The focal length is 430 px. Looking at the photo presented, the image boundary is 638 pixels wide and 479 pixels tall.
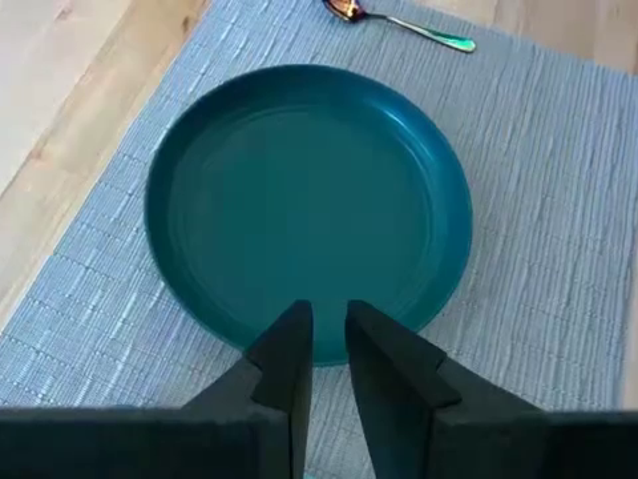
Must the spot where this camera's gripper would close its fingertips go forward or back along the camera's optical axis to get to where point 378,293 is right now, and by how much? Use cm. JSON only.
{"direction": "forward", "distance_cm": 16.9}

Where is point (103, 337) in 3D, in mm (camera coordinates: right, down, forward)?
(-132, 60, 253)

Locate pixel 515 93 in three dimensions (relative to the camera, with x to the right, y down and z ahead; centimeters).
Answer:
(15.9, -11.9, 36.1)

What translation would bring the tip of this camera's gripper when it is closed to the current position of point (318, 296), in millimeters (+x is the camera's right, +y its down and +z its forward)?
(-4, 16, 163)

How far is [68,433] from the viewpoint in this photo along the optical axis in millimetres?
33

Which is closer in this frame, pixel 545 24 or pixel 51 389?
pixel 51 389

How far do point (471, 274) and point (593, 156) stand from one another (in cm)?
14.9

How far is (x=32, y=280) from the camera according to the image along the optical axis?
260 mm

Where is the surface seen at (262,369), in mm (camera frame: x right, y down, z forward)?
(-9, 21, 68)

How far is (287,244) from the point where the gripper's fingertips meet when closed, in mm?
175

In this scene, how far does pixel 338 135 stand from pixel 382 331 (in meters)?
0.25

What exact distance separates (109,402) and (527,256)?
28.8 cm

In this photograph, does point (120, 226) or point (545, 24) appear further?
point (545, 24)

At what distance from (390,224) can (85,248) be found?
8.01 inches

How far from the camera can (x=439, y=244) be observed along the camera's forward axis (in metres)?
0.29

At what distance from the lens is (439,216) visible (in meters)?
0.30

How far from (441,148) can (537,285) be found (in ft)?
0.38

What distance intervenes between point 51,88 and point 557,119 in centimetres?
39.7

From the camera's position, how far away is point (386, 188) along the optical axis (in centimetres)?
30.7

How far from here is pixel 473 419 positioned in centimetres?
5.1

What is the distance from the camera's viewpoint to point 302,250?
0.28 m

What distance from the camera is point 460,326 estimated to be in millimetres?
286

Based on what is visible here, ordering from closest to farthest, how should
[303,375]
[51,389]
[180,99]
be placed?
1. [303,375]
2. [51,389]
3. [180,99]

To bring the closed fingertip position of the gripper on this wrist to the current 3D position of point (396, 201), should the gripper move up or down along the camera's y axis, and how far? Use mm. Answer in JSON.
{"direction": "up", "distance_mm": 47}

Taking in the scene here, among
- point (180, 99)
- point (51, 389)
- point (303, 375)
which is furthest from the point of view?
point (180, 99)

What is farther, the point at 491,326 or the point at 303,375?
the point at 491,326

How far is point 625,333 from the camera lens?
11.78 inches
